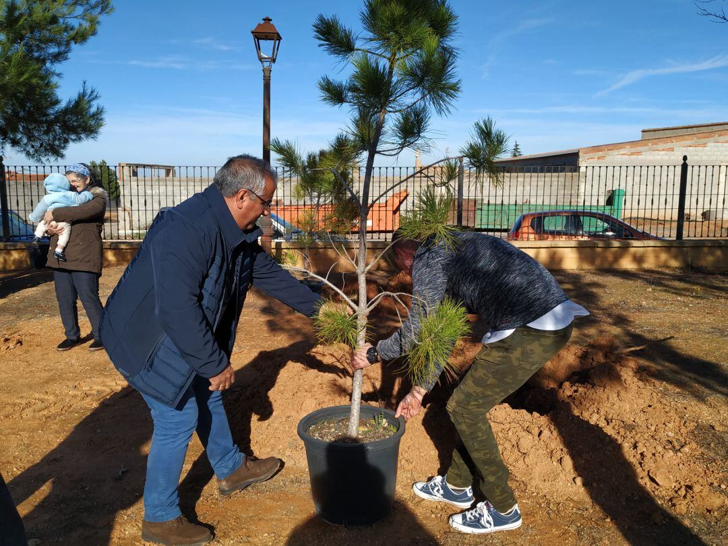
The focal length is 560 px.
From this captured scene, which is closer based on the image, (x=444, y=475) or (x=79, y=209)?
(x=444, y=475)

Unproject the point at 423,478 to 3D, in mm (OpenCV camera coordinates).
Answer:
(334, 1152, 3107)

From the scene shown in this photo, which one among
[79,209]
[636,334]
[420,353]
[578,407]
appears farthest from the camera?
[636,334]

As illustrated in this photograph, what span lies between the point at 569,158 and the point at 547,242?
15.3 meters

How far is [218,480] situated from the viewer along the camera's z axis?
291cm

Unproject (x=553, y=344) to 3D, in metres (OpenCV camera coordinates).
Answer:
(0.82, 0.31, 2.41)

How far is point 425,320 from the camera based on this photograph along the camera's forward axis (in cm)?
250

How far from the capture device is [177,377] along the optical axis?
233 cm

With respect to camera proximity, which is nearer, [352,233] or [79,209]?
[352,233]

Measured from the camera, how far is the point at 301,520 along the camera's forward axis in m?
2.74

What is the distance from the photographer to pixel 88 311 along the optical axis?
5.09 meters

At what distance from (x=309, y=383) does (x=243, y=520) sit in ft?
3.83

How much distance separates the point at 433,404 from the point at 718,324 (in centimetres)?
439

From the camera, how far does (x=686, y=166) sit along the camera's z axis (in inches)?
392

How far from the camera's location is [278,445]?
340cm

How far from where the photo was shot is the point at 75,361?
5016 millimetres

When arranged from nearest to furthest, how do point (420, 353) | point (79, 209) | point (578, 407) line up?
point (420, 353), point (578, 407), point (79, 209)

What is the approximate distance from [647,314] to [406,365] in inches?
159

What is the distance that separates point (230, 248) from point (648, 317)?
586 cm

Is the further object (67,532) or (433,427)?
(433,427)

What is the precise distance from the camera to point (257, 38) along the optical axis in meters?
8.53

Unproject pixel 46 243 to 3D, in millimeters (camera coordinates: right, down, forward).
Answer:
(-3703, -350, 6473)

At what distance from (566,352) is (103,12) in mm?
9248
